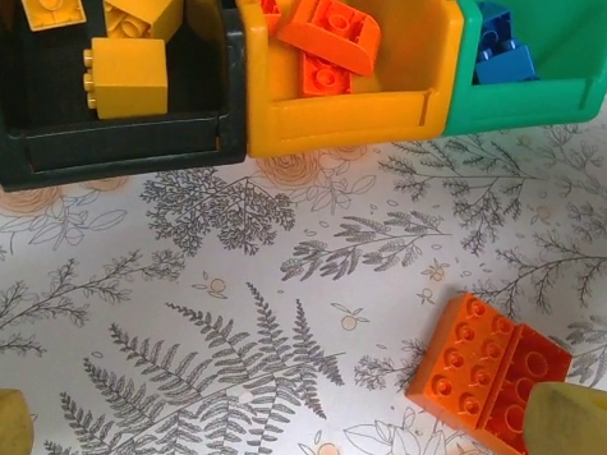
Operator: Depth-wise, which is further back, the spot at (392,177) or the spot at (536,431)?
Robot: The spot at (392,177).
Operator: I'd like to know the distance between the spot at (32,61) and the spot at (412,92).
Robot: 9 inches.
Operator: What is the direct line distance between the spot at (536,431) and the spot at (392,177)?
Robot: 9 inches.
Operator: I'm wondering how far the spot at (208,201) is from the spot at (482,214).
Robot: 7 inches.
Operator: Of the spot at (482,214) and the spot at (208,201), is the latter farther from the camera? Reply YES or NO.
Robot: NO.
